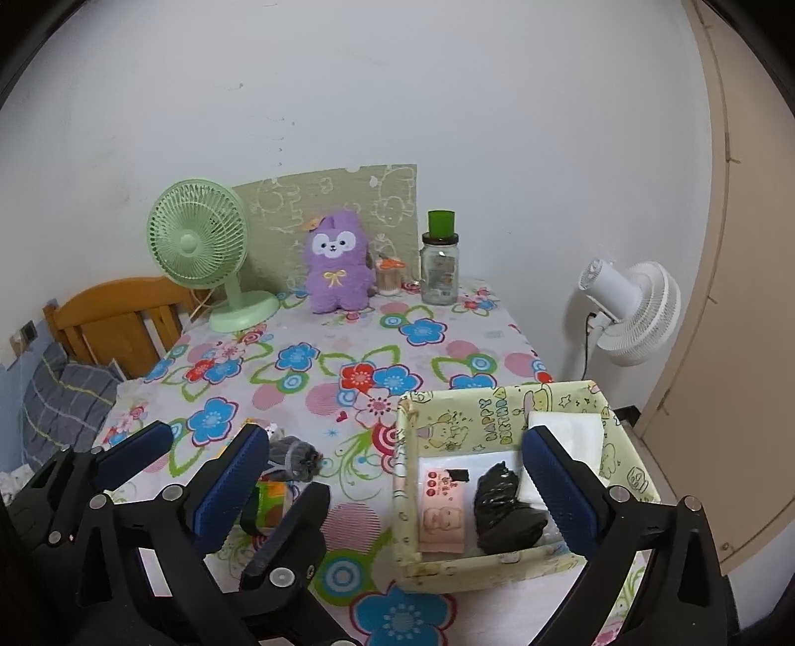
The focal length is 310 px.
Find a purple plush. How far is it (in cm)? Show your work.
Position in the image: (341, 263)
Opposite edges: (306, 263), (367, 260)
Size in pixels = √((367 - 306)² + (263 - 260)²) = 61 px
True size ≈ 12.8 cm
Distance = focal length · true size / size in pixels = 310 · 12.8 / 61 = 65.0 cm
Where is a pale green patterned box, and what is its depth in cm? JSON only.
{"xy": [502, 567], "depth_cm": 13.3}
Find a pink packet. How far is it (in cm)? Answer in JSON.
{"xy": [441, 517], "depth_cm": 23.9}
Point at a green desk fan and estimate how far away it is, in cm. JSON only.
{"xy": [198, 248], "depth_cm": 44.0}
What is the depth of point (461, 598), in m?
0.183
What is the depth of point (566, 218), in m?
0.662
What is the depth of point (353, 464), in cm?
31.6
